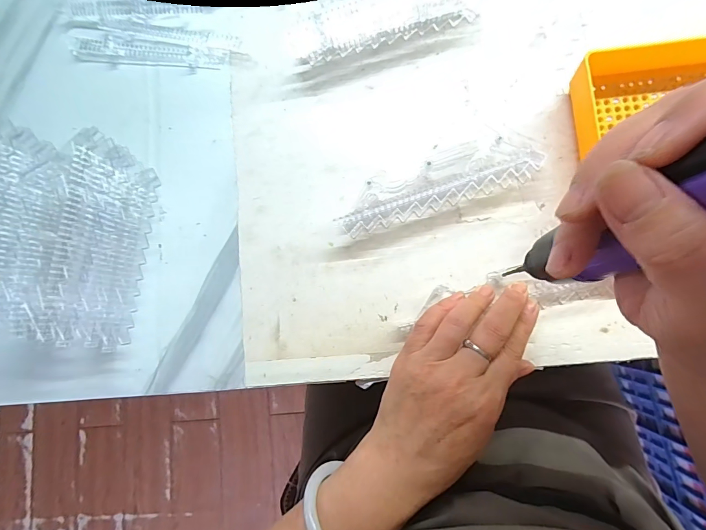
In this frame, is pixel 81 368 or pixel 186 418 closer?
pixel 81 368

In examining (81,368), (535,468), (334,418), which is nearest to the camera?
(535,468)

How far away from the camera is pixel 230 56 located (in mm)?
357

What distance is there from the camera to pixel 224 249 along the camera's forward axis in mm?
335

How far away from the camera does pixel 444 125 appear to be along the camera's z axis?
322mm

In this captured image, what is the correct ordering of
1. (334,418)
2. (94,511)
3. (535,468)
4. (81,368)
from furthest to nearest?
(94,511), (334,418), (81,368), (535,468)

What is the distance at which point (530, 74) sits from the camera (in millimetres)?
317

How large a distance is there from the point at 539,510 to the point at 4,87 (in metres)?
0.623

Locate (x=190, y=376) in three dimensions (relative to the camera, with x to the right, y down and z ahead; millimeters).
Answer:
(-143, 98, 324)

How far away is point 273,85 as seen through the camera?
348mm

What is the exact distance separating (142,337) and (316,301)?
16.6cm

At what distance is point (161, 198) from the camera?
0.348 meters

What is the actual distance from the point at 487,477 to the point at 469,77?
338 millimetres

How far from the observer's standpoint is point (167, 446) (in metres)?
1.058

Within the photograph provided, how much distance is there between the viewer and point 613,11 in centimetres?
31.1

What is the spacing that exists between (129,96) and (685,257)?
0.445 metres

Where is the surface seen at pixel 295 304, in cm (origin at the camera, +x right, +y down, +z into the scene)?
(-5.0, 3.4, 32.2)

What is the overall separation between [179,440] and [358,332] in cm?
101.3

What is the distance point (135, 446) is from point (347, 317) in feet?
3.604

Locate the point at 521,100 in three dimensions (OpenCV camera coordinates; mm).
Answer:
(144, -140, 314)

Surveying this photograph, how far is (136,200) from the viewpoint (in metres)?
0.339

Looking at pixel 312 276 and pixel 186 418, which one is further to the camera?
pixel 186 418

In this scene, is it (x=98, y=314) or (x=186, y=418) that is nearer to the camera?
(x=98, y=314)
